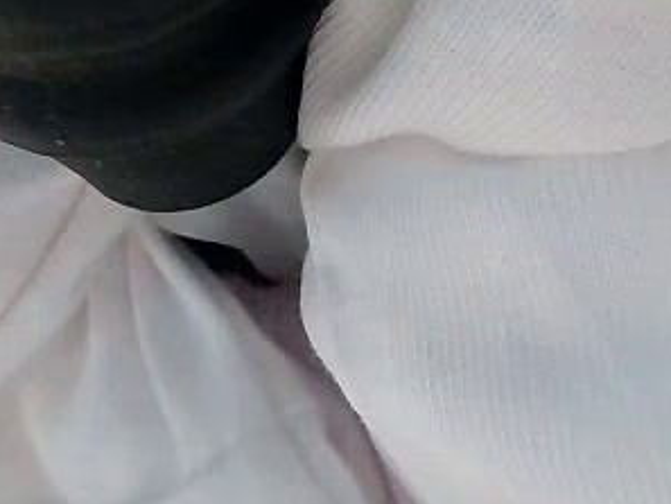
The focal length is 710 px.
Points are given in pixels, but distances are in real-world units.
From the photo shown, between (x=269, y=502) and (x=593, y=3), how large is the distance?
0.236 ft

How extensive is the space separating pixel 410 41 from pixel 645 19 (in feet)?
0.06

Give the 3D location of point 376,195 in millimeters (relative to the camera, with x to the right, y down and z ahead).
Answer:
(4, -6, 69)

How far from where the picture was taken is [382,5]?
5.7cm

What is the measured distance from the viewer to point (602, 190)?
0.209 feet

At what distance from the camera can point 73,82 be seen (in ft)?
0.20

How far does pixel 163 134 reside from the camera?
0.06m

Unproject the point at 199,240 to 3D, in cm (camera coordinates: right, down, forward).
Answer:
(-1.8, -0.2, 9.7)

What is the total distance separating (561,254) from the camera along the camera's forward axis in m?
0.07

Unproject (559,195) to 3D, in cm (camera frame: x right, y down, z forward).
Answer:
(2.1, -0.5, 6.4)

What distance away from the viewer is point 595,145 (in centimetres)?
6.1

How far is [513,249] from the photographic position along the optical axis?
65mm

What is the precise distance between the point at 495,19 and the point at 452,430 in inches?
1.58

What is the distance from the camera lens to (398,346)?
0.234 ft

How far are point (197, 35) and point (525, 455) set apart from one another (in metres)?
0.05

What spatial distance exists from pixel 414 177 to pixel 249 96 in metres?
0.02

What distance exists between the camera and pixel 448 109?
59 millimetres
